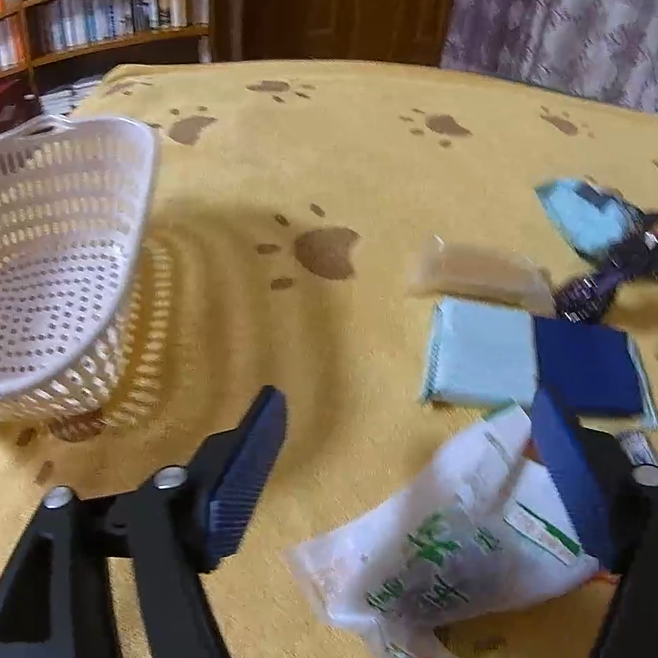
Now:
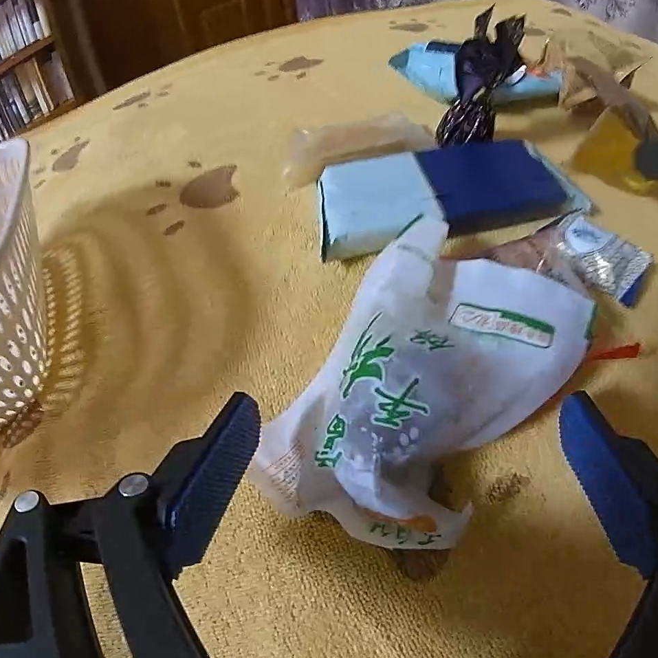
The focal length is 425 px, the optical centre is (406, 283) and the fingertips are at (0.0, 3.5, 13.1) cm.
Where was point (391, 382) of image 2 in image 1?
[449, 572]
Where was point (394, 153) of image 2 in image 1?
[514, 307]
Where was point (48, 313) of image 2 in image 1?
[130, 314]
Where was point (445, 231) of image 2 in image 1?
[528, 429]
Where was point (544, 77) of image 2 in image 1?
out of view
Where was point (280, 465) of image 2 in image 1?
[323, 574]
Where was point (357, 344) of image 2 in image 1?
[429, 521]
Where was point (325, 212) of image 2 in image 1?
[436, 354]
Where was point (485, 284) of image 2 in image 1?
[543, 494]
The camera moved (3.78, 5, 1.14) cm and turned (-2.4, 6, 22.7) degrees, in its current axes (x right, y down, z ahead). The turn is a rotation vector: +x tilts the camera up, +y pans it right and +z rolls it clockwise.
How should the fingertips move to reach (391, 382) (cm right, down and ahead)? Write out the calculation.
In image 1: (449, 572)
Lens distortion: too large to triangulate
Depth by eye: about 10.3 cm
Right of the camera = (x - centre x) * depth / focal length = (391 - 406) * 10.3 / 425 = -0.4 cm
Down from the camera = (y - centre y) * depth / focal length = (382 - 283) * 10.3 / 425 = 2.4 cm
Offset = (right, down, depth) - fingertips = (-0.4, 2.4, 10.3) - (0.0, 3.5, 13.1) = (-0.4, -1.1, -2.8) cm
Would the fingertips close on that exact spot? maybe
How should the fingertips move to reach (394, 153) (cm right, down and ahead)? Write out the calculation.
In image 1: (514, 307)
Lens distortion: small
With the camera's turn undone = (514, 307) rotated by (2.4, -6, -22.7) degrees = (466, 255)
Shift in y = 255 - 153 = 102 px
Pixels from centre = 255 - 283 = -28 px
Depth = (focal length * move down - pixels from centre * move ahead) / shift = (425 * 5 - (-28) * 1.14) / 102 = (2125 - (-31.92)) / 102 = 2156.92 / 102 = 21.1 cm
Right of the camera: about -0.6 cm
Down from the camera: about -6.7 cm
Offset = (right, down, depth) - fingertips = (-0.6, -6.7, 21.1) - (0.0, 3.5, 13.1) = (-0.6, -10.2, 8.0) cm
Would the fingertips close on that exact spot? no
